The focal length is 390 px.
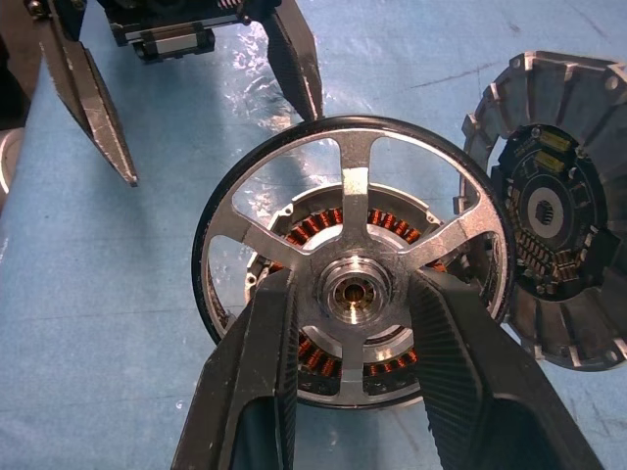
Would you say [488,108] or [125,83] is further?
[125,83]

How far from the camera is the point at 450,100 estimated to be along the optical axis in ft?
0.81

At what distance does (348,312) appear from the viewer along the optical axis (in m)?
0.10

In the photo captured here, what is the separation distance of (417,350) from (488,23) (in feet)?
0.95

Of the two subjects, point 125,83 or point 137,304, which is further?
point 125,83

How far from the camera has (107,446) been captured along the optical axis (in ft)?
0.52

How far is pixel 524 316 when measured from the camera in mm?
136

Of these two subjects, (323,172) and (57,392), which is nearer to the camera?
(57,392)

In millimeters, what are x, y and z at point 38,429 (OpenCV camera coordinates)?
(-113, 80, 161)

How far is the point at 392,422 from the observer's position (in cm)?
17.0

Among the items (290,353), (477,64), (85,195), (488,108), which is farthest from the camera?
(477,64)

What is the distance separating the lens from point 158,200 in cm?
20.1

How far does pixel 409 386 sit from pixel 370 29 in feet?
0.78

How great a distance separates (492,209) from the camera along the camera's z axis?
9.5 centimetres

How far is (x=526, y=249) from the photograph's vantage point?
135mm

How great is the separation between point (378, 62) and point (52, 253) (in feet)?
0.73

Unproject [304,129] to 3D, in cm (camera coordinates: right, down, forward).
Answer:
(-0.1, -2.6, 9.2)

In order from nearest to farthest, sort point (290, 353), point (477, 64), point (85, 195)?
point (290, 353)
point (85, 195)
point (477, 64)

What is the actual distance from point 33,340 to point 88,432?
1.92 inches

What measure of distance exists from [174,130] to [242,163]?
0.473ft

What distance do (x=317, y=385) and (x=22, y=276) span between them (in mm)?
154

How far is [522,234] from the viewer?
13.7 centimetres

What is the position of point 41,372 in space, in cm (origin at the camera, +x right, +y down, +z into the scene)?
(-11.7, 5.9, 16.8)
